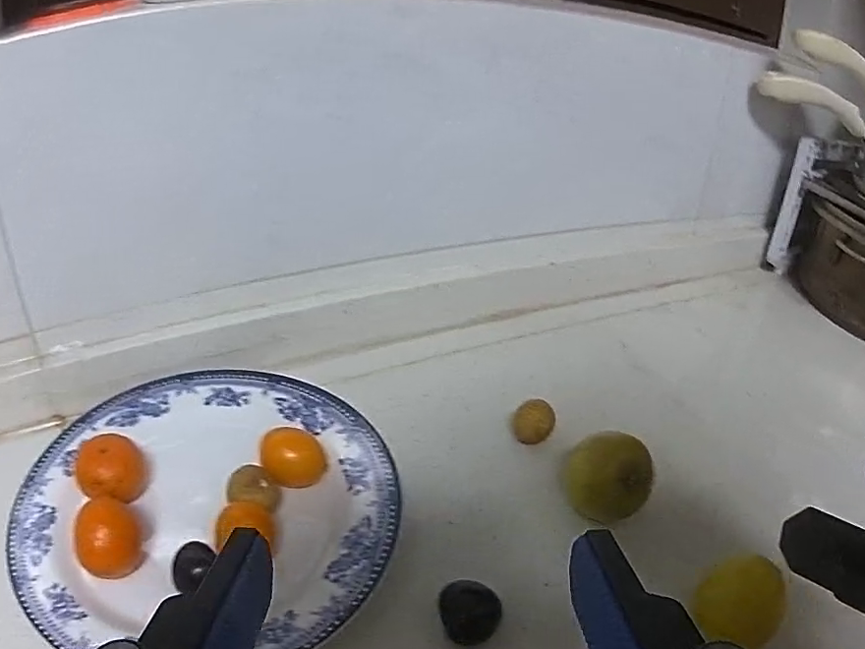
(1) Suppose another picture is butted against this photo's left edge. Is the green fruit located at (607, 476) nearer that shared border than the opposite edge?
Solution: no
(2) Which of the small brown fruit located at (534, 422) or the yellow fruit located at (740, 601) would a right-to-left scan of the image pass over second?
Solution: the small brown fruit
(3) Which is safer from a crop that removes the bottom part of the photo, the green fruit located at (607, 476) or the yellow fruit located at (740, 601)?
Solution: the green fruit
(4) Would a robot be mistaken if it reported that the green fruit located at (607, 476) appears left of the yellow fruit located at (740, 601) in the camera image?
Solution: no
